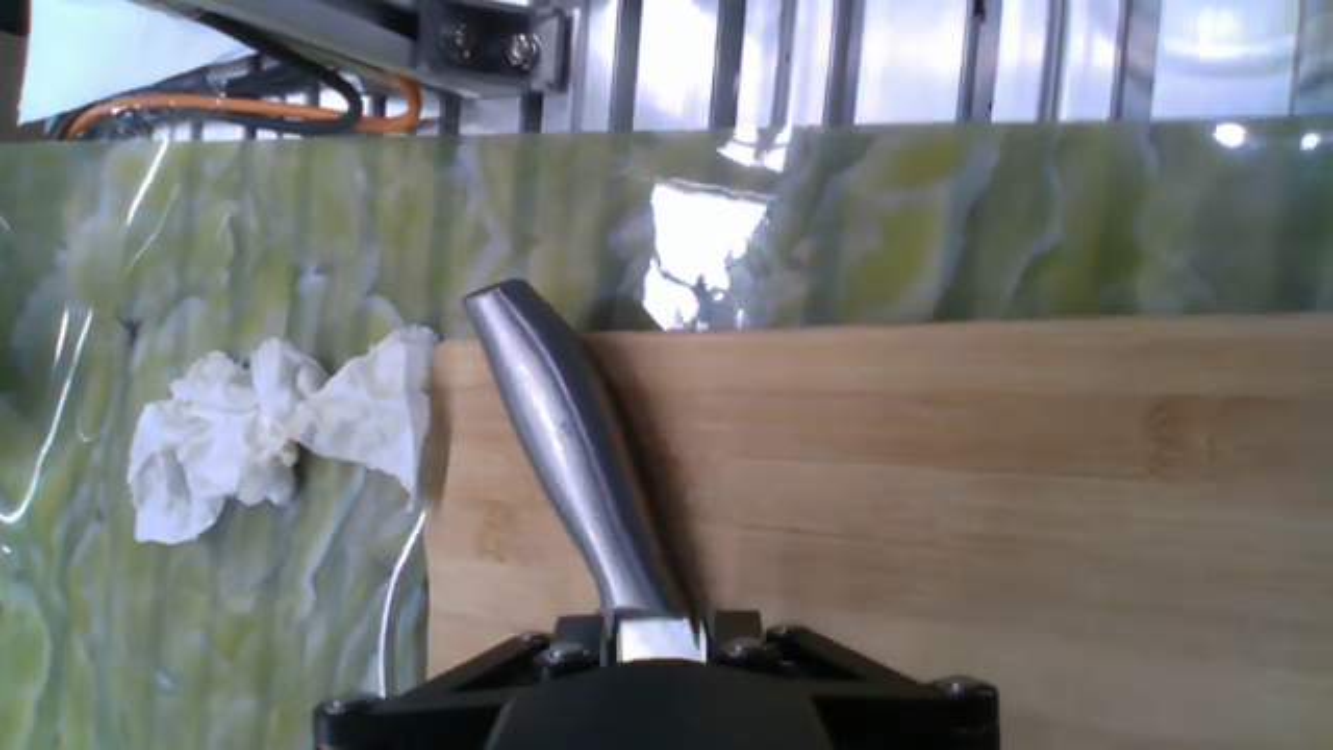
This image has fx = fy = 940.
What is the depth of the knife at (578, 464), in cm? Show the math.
True size ≈ 2.9 cm
Endpoints: (537, 482), (624, 446)
Apparent size = √((624 - 537)² + (482 - 446)²) = 94 px
Depth = focal length × true size / apparent size = 940 × 2.9 / 94 = 29.0 cm
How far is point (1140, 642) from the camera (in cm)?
22.6
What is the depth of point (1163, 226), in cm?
23.7
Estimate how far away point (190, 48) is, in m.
0.44
